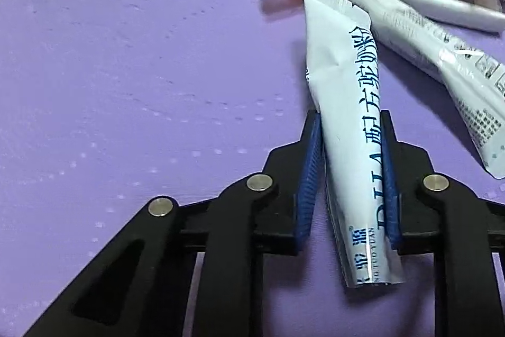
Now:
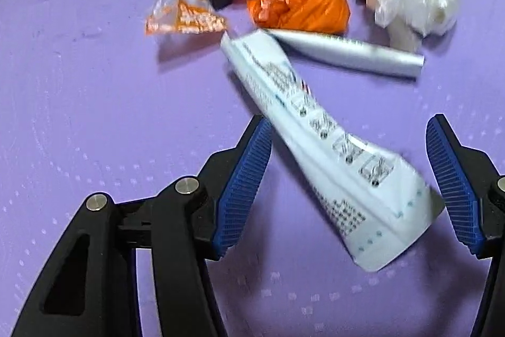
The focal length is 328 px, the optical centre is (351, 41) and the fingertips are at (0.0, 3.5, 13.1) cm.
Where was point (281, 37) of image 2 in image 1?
out of view
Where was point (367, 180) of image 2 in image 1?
[501, 92]
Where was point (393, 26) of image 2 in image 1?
out of view
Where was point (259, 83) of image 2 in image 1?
[399, 20]
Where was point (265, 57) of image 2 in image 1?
[393, 4]
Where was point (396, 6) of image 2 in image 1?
out of view
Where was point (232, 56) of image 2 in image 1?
[364, 1]
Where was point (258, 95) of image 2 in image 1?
[401, 28]
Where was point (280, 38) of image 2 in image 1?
out of view
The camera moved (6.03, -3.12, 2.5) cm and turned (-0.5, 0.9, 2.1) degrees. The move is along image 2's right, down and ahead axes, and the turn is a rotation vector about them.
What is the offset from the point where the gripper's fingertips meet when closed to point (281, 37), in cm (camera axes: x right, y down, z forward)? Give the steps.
Match in image 1: out of view, so can't triangulate
Estimated depth ~ 18.1 cm
Right of the camera = (x - centre x) * depth / focal length = (281 - 351) * 18.1 / 328 = -3.9 cm
Down from the camera = (y - centre y) * depth / focal length = (37 - 41) * 18.1 / 328 = -0.2 cm
Offset = (right, down, depth) - fingertips = (-3.9, -0.2, 18.1) - (0.0, 3.5, 13.1) = (-3.9, -3.7, 5.0) cm
Between the fingers? no
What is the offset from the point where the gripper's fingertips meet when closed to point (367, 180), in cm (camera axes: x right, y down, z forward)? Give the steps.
Match in image 1: (501, 92)
Lens distortion: too large to triangulate
Estimated depth ~ 11.1 cm
Right of the camera ~ 0.6 cm
Down from the camera ~ 5.0 cm
Offset = (right, down, depth) - fingertips = (0.6, 5.0, 11.1) - (0.0, 3.5, 13.1) = (0.6, 1.5, -2.0) cm
Between the fingers? yes
